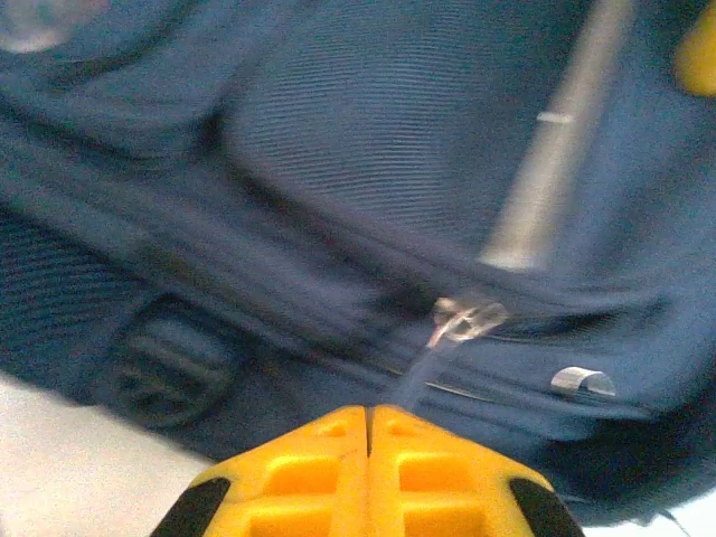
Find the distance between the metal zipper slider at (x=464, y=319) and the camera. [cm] 13.1 centimeters.
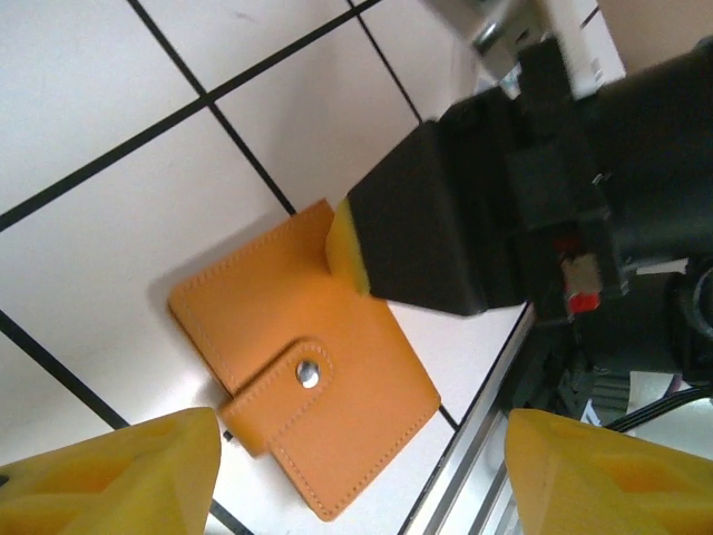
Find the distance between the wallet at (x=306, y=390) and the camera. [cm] 17.0 centimeters.
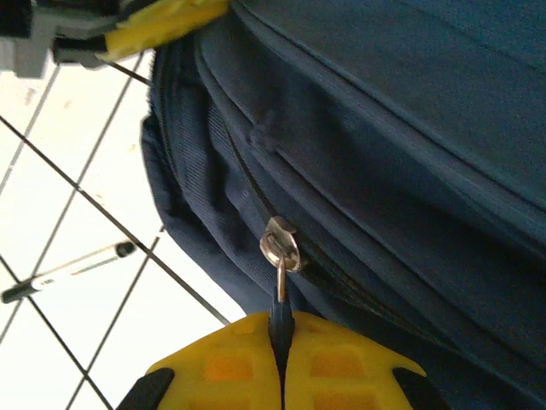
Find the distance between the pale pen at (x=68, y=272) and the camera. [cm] 25.7 centimeters.
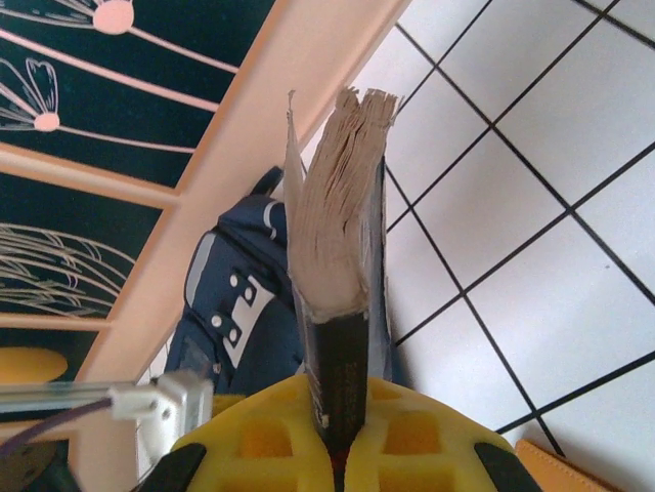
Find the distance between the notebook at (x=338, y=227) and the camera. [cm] 6.3 centimeters.
